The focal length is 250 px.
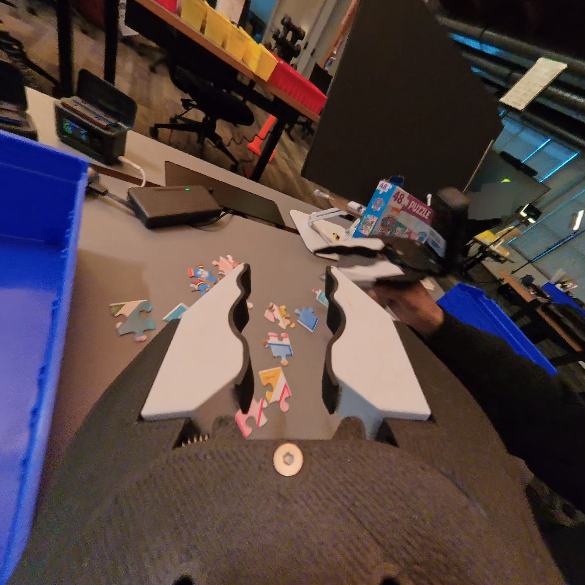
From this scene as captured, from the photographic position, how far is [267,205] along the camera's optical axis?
0.589m

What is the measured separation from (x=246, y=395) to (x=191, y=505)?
0.097 ft

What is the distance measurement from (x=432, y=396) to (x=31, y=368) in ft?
0.897

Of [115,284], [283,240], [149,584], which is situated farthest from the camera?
[283,240]

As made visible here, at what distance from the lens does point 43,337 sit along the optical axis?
0.206 metres

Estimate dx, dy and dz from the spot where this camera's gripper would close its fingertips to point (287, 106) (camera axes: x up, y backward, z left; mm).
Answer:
(1147, -1377, 33)

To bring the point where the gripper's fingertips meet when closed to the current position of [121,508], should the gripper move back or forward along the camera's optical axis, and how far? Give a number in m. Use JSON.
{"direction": "back", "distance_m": 0.109}

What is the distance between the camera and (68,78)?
135.0cm

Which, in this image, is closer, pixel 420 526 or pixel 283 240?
pixel 420 526

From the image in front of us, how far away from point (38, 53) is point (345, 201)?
2.717 metres

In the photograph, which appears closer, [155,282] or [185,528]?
[185,528]

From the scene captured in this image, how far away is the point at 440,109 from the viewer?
1.511 ft

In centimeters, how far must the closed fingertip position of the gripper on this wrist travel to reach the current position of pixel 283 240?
38.8

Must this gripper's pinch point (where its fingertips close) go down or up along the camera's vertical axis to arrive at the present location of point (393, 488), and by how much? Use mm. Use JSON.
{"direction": "down", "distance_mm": 51}

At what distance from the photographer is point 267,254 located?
46.3 cm

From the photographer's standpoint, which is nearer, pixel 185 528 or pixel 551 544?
pixel 185 528

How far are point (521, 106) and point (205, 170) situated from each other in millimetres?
2819

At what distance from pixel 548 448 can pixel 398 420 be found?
1.392 ft

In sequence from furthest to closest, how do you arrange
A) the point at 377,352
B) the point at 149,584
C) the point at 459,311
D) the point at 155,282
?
the point at 459,311
the point at 155,282
the point at 377,352
the point at 149,584

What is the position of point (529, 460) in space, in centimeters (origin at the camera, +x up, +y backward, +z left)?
(-22.7, -33.1, -31.9)

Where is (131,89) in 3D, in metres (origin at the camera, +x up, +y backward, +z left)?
(1.779, -2.150, 1.408)

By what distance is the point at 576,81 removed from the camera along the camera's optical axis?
3671 mm

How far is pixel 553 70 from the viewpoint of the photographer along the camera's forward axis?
6.126 ft

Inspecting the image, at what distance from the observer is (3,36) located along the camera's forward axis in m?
1.366

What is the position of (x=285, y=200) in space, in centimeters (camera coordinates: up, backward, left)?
(25.1, -66.9, 1.8)

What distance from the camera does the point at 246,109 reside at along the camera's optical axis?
1.859m

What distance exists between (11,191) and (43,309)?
0.351 ft
